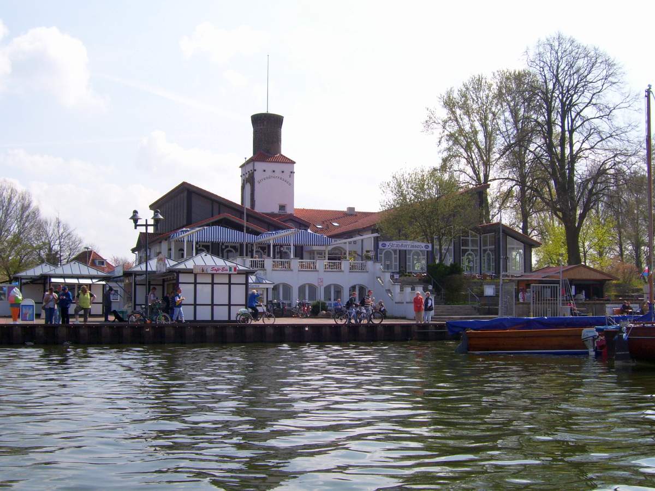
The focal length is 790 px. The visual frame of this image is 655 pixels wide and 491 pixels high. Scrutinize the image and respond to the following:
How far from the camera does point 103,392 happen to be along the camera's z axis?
1678 centimetres

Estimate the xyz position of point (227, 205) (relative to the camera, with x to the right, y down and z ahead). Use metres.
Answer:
(-7.85, -3.14, 61.78)

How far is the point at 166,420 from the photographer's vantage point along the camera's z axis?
43.4ft

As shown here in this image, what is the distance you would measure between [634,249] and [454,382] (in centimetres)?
5443

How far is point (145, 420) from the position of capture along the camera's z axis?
13180 mm

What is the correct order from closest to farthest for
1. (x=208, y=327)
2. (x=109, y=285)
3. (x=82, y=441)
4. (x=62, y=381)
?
(x=82, y=441) → (x=62, y=381) → (x=208, y=327) → (x=109, y=285)

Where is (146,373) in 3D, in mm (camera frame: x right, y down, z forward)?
(-4766, 3371, 20766)

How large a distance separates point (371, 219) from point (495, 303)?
61.5 ft

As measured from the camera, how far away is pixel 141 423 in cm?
1293

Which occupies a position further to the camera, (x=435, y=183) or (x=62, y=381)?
(x=435, y=183)

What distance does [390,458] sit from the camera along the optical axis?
33.9 feet

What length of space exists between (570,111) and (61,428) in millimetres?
45521

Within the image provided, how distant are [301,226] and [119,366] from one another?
156ft

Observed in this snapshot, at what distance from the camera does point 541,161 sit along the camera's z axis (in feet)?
169

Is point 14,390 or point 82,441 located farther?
point 14,390

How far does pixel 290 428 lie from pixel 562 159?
4315 centimetres

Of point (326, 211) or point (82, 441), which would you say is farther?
point (326, 211)

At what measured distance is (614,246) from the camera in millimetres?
72312

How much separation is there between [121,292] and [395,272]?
62.7 ft

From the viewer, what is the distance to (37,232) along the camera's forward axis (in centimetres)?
7338

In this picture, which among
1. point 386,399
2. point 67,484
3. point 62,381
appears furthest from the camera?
point 62,381

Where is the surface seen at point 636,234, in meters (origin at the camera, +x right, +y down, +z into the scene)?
(24.30, -0.88, 62.06)

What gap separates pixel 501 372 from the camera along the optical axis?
22000mm
